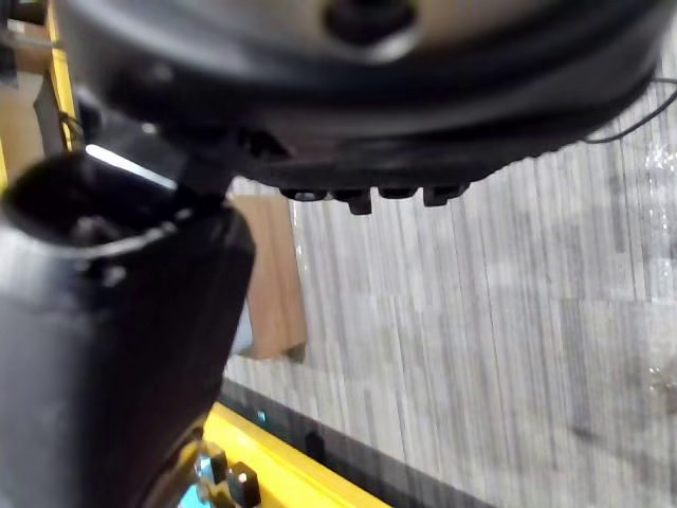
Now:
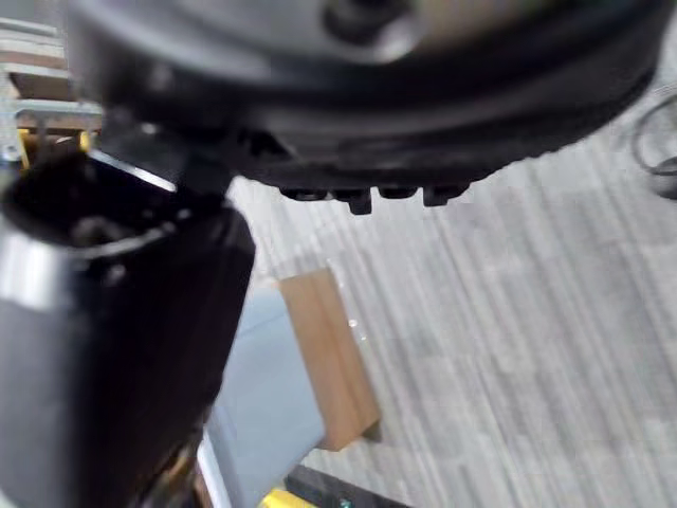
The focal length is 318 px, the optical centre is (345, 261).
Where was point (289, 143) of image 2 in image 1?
on the gripper
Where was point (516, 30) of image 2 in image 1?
on the gripper
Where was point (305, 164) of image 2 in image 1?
on the gripper
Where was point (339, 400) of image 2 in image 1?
[271, 318]
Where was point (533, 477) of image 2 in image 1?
[419, 401]
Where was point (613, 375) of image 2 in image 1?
[497, 323]
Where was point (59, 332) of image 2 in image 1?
on the gripper
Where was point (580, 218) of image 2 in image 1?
[506, 186]
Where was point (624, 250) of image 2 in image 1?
[532, 220]
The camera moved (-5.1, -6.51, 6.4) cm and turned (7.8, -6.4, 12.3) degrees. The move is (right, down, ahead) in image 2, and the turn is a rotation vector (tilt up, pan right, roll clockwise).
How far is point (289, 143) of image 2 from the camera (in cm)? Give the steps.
Same point in image 1: it moves with the camera, so can't triangulate
Depth ~ 5.3 cm
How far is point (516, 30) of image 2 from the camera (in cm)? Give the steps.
Same point in image 1: it moves with the camera, so can't triangulate
Depth ~ 4.1 cm
